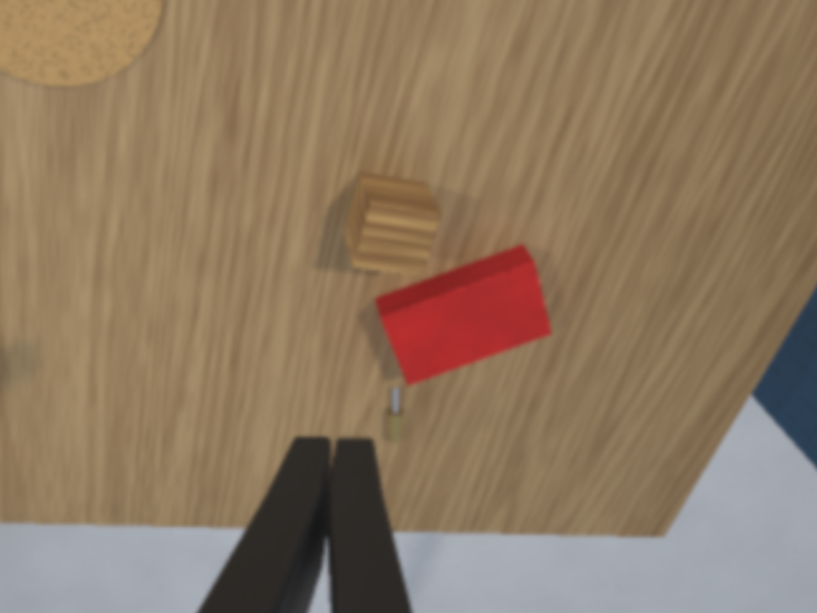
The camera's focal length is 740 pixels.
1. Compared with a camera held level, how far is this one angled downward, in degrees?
53
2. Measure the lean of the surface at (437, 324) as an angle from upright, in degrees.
90
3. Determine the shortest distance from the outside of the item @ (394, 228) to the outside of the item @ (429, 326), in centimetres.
2.6
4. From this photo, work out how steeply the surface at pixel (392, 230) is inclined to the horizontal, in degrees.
0
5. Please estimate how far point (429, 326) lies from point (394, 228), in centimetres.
7.6
